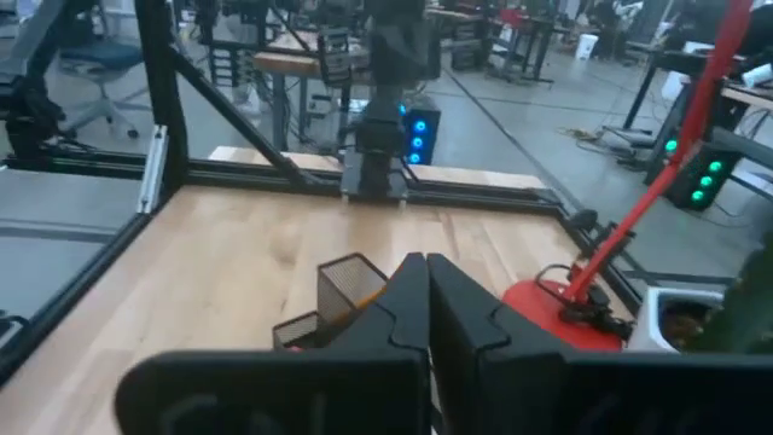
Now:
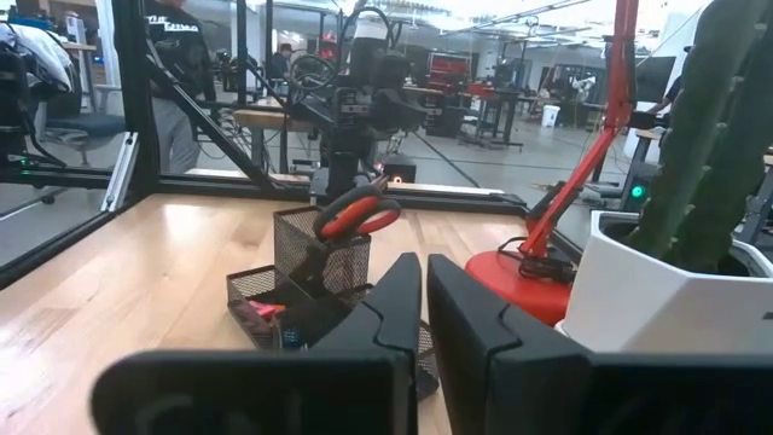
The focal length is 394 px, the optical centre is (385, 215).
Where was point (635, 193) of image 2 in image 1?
[669, 147]
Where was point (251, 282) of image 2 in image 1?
[295, 327]
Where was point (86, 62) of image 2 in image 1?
out of view
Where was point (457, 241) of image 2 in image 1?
[493, 257]
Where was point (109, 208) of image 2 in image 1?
[144, 210]
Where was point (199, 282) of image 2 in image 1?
[242, 315]
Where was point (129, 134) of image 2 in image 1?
[158, 128]
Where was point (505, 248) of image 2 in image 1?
[543, 276]
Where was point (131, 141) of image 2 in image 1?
[160, 136]
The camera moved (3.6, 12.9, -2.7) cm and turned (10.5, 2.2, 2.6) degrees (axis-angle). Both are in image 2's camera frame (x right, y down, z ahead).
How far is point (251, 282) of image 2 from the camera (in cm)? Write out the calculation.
Same point in image 1: (295, 327)
Lens distortion: small
Corrected for the turn = (295, 327) rotated by (-10.5, -2.2, -2.6) degrees = (279, 417)
Parallax in y = 417 − 282 = 135 px
Pixels from centre = 417 − 215 = 202 px
Depth = (focal length × move down − pixels from centre × move ahead) / parallax = (394 × 12.9 − 202 × (-2.7)) / 135 = (5082.6 − (-545.4)) / 135 = 5628 / 135 = 41.7 cm
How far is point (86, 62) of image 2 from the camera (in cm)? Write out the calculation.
Same point in image 1: out of view, so can't triangulate
Depth ≈ 330.4 cm
